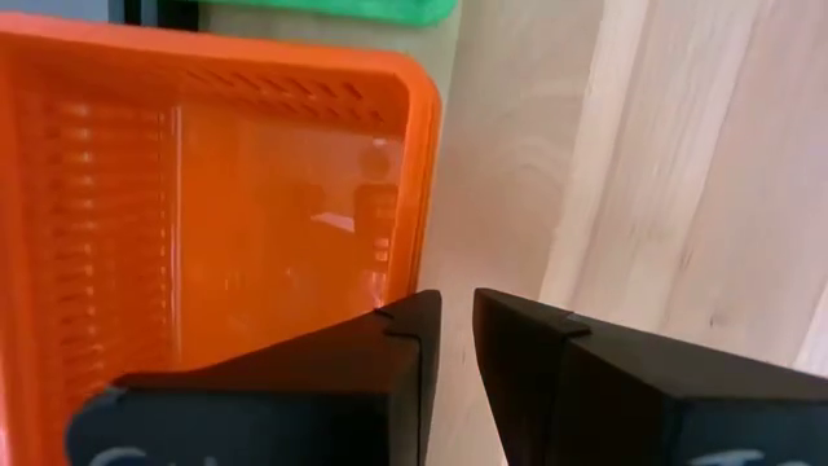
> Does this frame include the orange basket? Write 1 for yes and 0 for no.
1
